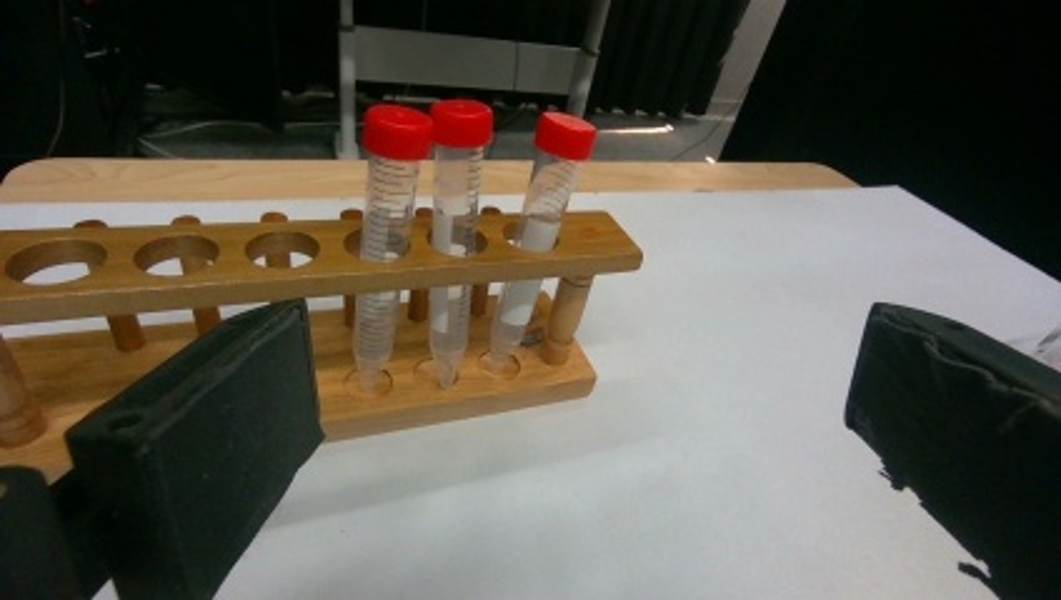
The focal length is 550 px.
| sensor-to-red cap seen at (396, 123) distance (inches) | 6.4 |
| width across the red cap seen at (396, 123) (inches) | 0.8 |
